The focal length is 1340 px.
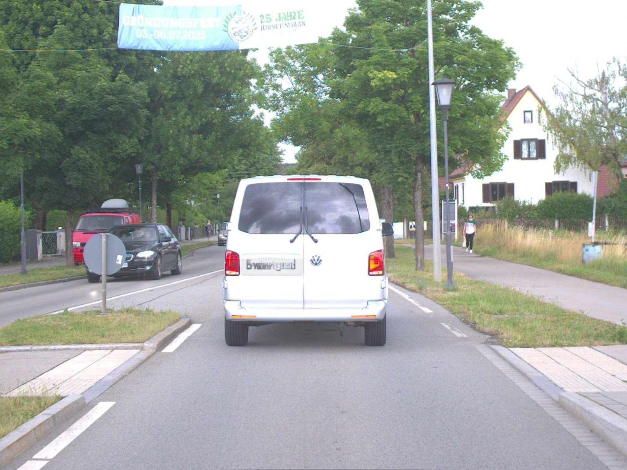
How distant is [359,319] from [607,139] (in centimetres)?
6570

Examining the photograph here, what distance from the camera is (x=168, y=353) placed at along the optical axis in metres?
14.9

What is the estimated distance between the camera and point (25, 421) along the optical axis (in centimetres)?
944

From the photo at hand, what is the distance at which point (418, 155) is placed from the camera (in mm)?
34204

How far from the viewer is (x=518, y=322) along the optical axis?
18.7 metres

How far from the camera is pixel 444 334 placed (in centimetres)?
1710

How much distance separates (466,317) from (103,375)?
869 cm

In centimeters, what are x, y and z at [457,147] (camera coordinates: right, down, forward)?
(356, -215, 3316)

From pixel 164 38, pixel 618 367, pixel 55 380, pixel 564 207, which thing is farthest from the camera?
pixel 564 207

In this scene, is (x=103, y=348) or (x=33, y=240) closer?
(x=103, y=348)

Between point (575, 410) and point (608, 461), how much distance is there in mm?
1942

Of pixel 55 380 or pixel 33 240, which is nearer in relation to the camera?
pixel 55 380

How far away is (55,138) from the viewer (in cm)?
3343

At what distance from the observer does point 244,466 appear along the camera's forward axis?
8.12 meters

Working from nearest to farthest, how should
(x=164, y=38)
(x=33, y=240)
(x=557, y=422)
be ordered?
(x=557, y=422)
(x=164, y=38)
(x=33, y=240)

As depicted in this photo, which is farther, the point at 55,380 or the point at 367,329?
the point at 367,329

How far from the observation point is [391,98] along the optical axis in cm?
3318

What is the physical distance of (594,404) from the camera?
10.1 m

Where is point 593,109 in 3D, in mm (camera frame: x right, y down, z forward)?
(16588, -7369, 79259)

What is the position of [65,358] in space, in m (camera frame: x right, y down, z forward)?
(-2.62, 1.29, 14.18)

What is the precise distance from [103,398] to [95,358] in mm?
2897

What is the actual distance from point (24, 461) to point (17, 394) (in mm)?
3022

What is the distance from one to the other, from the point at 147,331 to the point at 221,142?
42239 millimetres
